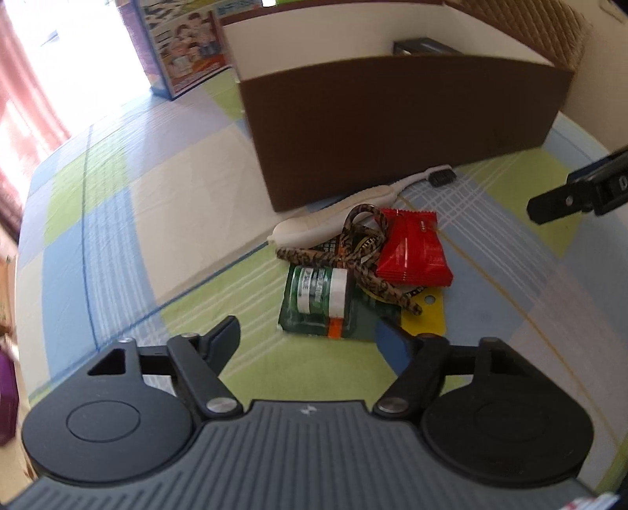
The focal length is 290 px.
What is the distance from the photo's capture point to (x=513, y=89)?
17.9 cm

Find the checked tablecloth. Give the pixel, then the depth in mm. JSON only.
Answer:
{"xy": [118, 243], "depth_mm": 245}

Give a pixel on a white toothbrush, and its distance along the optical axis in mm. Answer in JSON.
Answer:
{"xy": [338, 223], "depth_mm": 219}

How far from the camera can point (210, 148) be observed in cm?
30.2

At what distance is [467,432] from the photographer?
0.046m

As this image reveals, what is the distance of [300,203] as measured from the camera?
0.777 feet

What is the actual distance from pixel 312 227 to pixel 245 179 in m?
0.096

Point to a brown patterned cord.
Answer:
(353, 251)

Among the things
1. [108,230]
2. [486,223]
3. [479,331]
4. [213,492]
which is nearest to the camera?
[213,492]

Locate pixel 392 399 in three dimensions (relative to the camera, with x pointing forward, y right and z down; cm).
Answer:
(6.2, 2.1, 3.6)

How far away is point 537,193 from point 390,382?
0.791ft

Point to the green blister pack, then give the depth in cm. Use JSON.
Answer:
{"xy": [318, 300], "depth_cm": 17.3}

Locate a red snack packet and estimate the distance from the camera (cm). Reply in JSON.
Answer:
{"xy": [412, 255], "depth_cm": 17.9}

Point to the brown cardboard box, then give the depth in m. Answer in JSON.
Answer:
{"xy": [393, 130], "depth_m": 0.196}

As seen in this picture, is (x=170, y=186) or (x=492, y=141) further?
(x=170, y=186)

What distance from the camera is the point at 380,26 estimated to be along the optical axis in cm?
32.3

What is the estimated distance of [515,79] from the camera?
0.170m

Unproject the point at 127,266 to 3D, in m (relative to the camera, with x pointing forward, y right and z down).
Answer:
(0.230, -0.165, 0.015)

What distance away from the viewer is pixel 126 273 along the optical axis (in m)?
0.226

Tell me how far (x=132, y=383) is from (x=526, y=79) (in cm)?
32.4

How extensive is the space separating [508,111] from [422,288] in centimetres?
19.0

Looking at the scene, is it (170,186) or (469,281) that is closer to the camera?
(469,281)

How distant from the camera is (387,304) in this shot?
0.190 m
